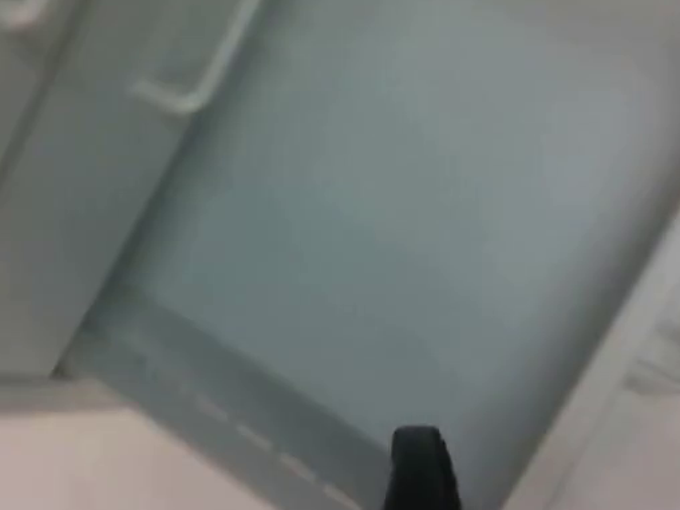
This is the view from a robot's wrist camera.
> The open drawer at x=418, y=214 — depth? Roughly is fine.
0.39 metres
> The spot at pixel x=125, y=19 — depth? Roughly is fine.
0.25 metres
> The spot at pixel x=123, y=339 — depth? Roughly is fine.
0.35 metres
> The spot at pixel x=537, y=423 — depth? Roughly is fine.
0.36 metres
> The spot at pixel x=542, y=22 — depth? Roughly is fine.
0.39 metres
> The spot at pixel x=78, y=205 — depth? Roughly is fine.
0.28 metres
